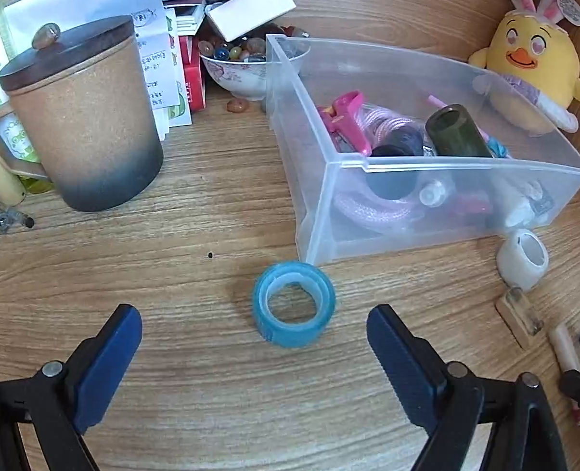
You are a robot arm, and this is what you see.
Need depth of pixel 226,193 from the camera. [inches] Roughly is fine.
about 8 inches
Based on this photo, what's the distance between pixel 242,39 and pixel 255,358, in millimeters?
about 252 millimeters
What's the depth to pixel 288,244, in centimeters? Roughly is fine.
about 17 centimeters
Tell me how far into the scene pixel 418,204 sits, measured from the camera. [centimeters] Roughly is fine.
about 13 centimeters
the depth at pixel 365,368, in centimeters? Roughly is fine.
about 13 centimeters
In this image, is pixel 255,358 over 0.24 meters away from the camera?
no
